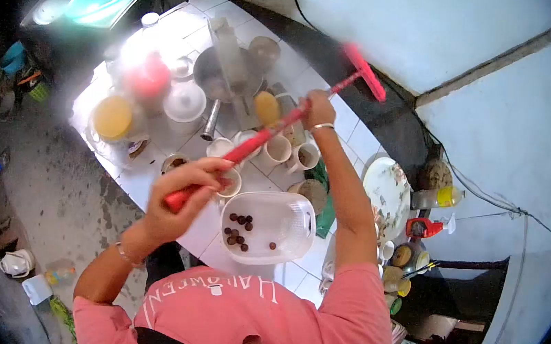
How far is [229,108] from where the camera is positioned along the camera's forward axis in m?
0.559

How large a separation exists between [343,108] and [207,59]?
0.525 meters

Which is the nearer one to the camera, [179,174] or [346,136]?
[179,174]

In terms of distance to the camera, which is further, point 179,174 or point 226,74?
point 226,74

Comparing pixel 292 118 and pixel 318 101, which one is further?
pixel 318 101

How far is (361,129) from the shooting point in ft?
2.601

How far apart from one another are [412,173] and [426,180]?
3.34 inches

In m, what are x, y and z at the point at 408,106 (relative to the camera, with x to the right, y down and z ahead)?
(0.791, -0.374, 1.024)

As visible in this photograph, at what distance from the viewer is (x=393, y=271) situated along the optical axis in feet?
2.016

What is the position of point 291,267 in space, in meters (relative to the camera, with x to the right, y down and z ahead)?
(0.049, 0.290, 0.595)

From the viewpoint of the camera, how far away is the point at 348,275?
10.15 inches

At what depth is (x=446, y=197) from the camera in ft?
2.145

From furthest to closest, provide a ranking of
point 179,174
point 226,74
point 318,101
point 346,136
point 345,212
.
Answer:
1. point 346,136
2. point 226,74
3. point 318,101
4. point 345,212
5. point 179,174

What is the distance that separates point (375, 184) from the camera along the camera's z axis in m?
0.763

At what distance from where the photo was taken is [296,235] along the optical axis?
563 millimetres

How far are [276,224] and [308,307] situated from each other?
1.210 ft

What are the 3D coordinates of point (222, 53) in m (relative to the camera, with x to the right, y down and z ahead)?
(-0.146, -0.327, 0.505)

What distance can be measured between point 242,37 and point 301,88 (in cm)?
28.4

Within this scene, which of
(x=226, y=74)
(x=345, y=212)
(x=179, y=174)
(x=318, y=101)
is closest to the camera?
(x=179, y=174)

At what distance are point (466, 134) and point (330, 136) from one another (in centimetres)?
113.4

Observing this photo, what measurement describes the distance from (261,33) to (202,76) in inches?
12.90

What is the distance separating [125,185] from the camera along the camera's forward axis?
17.43 inches

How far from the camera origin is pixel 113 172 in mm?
433
